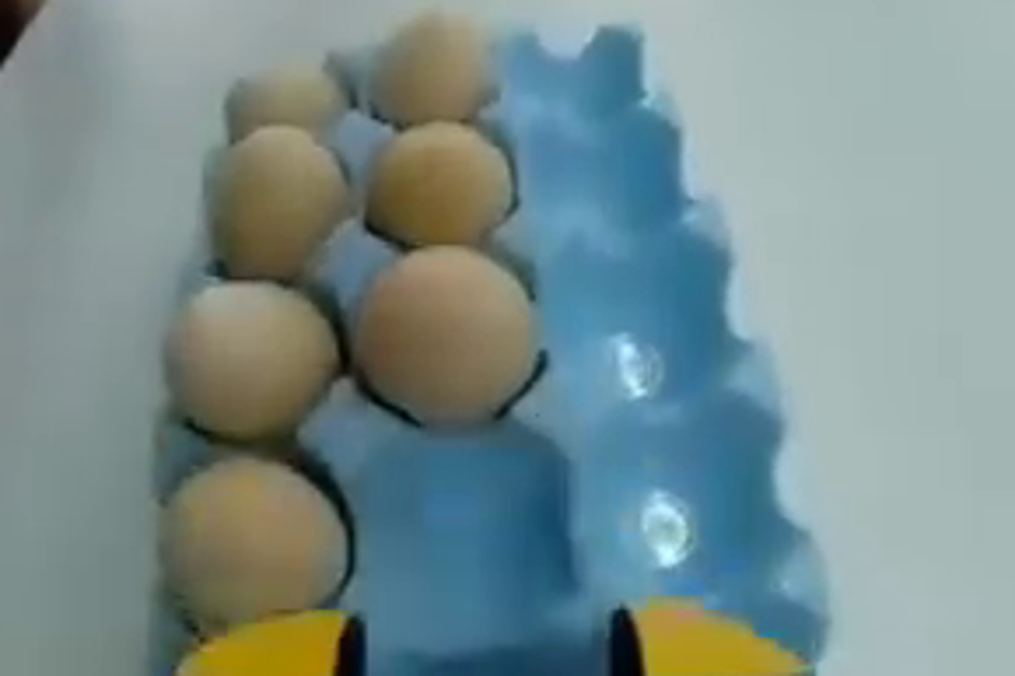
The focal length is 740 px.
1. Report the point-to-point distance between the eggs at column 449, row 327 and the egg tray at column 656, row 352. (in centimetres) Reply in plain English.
Straight-line distance, the eggs to the egg tray: 5.7 centimeters.
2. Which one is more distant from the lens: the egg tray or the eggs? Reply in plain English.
Measured from the camera, the farther of the egg tray and the eggs is the egg tray.
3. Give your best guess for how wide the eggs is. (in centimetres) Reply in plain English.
The width of the eggs is 4.0 centimeters.
